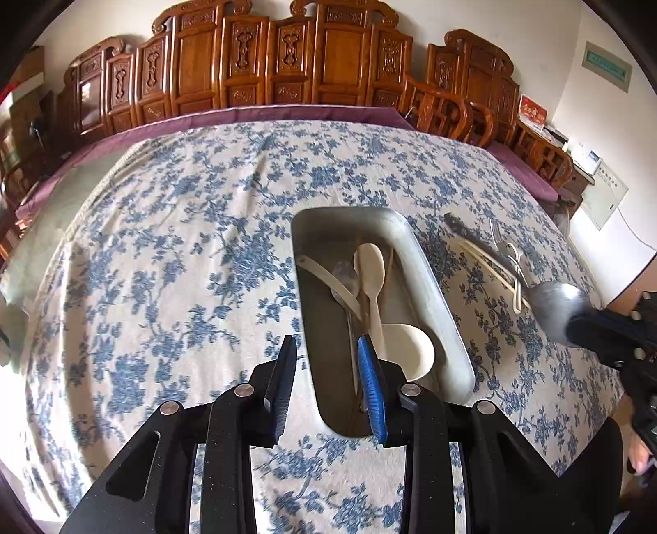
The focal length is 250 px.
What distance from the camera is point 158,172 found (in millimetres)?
371

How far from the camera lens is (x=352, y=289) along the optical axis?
245 mm

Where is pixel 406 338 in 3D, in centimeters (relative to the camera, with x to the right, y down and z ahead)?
(6.9, 5.1, 20.9)

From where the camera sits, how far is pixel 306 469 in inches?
6.17

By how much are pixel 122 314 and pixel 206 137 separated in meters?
0.447

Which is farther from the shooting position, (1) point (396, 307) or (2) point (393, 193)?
(2) point (393, 193)

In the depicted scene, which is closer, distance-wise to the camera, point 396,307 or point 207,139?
point 396,307

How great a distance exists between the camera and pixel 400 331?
21.5 centimetres

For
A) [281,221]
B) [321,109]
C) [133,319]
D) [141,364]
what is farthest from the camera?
[321,109]

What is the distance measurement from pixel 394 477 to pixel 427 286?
175 millimetres

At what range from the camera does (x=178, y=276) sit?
0.811 feet

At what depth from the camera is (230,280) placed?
25.3cm

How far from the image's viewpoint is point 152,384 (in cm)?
17.6

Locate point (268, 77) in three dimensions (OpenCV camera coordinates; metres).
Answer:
(-0.276, -0.943, 0.873)

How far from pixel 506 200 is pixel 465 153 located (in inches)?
8.47

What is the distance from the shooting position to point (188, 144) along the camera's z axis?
439mm

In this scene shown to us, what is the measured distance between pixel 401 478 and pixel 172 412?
0.190 metres

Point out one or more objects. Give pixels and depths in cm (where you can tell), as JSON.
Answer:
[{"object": "shiny steel spoon", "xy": [554, 300]}, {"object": "grey metal tray", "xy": [427, 288], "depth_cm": 22.2}]
